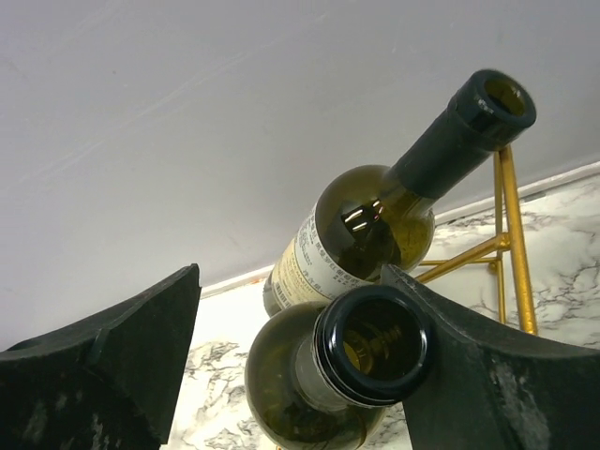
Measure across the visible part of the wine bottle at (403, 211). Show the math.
Actual size ≈ 5.9 cm
Endpoints: (369, 165), (429, 245)
Apparent size = √((429 - 369)² + (245 - 165)²) = 100 px
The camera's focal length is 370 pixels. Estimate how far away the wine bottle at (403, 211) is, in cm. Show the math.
Depth = focal length · actual size / apparent size = 370 · 5.9 / 100 = 21.8 cm
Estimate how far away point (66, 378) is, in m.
0.067
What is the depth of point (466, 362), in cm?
7.2
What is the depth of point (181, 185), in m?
0.337
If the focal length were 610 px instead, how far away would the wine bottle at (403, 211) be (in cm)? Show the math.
Depth = focal length · actual size / apparent size = 610 · 5.9 / 100 = 36.0 cm
